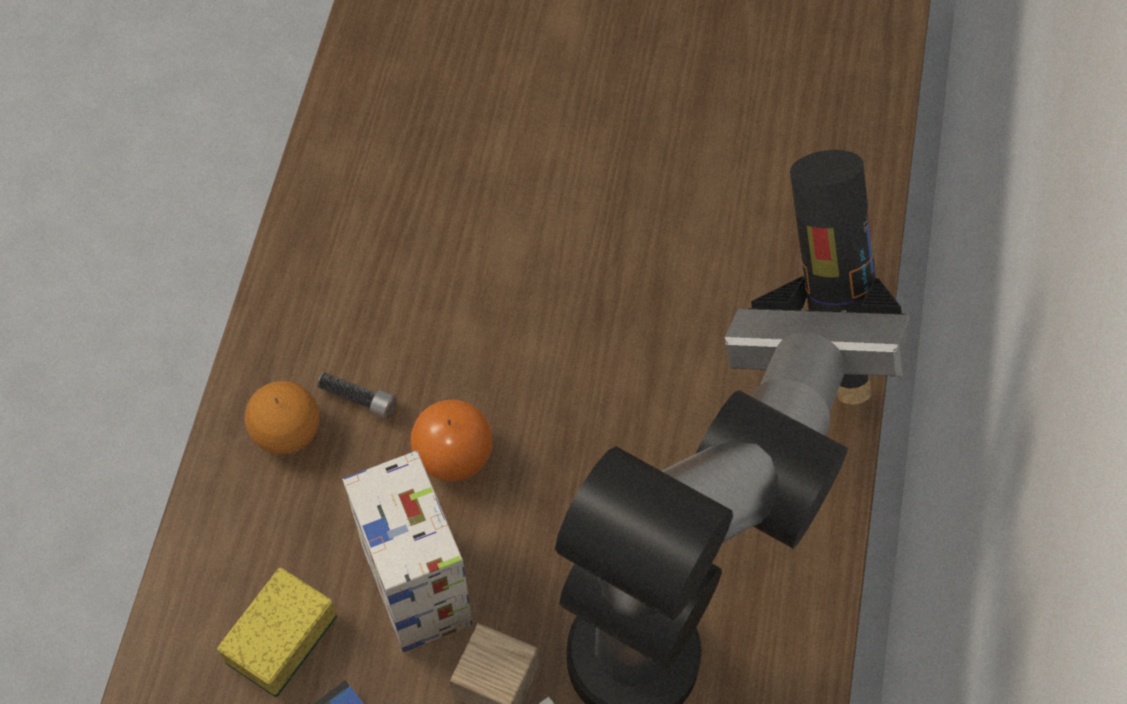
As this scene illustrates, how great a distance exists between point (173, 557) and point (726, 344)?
512 millimetres

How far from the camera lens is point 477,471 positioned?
1455 mm

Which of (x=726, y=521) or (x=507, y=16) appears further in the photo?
(x=507, y=16)

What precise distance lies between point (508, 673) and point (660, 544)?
300 millimetres

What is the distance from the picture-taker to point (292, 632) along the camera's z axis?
53.97 inches

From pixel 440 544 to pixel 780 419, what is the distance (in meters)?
0.280

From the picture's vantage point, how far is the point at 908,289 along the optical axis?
2.351m

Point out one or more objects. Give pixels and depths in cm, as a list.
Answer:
- sponge (277, 632): 137.1 cm
- bottle (835, 240): 136.8 cm

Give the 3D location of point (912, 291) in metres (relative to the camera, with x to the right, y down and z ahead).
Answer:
(0.492, -0.085, 2.350)

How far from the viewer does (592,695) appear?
4.433 feet

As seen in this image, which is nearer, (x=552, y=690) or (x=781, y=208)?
(x=552, y=690)

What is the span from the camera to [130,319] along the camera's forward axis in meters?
2.330

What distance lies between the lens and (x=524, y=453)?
149.1 cm

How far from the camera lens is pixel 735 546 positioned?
144.8 cm

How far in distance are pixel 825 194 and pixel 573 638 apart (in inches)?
16.44

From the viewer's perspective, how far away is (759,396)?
4.165ft

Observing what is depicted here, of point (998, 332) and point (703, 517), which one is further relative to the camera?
point (998, 332)

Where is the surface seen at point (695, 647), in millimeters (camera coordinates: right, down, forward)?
(108, 243, 1369)
